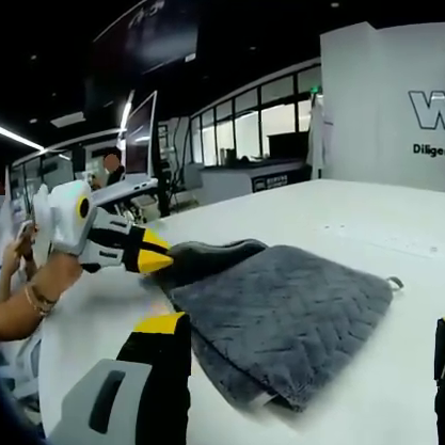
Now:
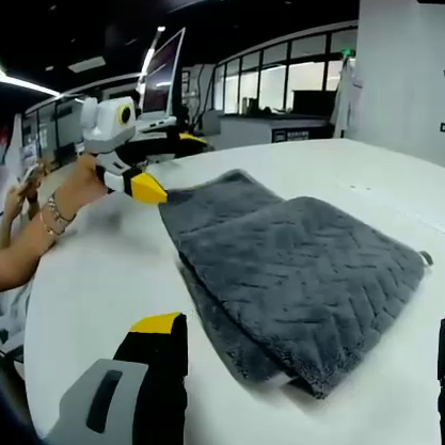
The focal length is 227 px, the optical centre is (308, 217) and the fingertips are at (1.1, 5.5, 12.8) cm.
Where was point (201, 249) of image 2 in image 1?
[191, 301]
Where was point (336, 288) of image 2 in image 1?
[306, 321]
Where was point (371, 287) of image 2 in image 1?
[336, 316]
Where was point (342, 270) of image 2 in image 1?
[310, 305]
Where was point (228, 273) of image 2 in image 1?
[215, 318]
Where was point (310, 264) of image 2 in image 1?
[283, 303]
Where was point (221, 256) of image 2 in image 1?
[208, 305]
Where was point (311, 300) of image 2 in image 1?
[284, 333]
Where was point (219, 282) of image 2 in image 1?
[207, 326]
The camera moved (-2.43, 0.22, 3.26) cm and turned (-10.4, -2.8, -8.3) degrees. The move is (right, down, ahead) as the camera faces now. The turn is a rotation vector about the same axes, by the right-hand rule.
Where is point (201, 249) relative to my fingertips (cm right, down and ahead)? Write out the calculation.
In image 1: (191, 301)
Lens distortion: too large to triangulate
Depth ≈ 17.9 cm
Right of the camera ≈ -9.3 cm
Down from the camera ≈ 2.8 cm
Offset = (right, down, depth) − fingertips = (-9.3, 2.8, 17.9) − (1.1, 5.5, 12.8) = (-10.4, -2.7, 5.1) cm
Between the fingers? no
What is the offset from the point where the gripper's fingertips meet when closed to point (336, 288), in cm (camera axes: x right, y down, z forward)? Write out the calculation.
In image 1: (306, 321)
Lens distortion: too large to triangulate
Depth ≈ 15.4 cm
Right of the camera ≈ 2.0 cm
Down from the camera ≈ 5.1 cm
Offset = (right, down, depth) − fingertips = (2.0, 5.1, 15.4) − (1.1, 5.5, 12.8) = (0.9, -0.4, 2.6) cm
Between the fingers? no
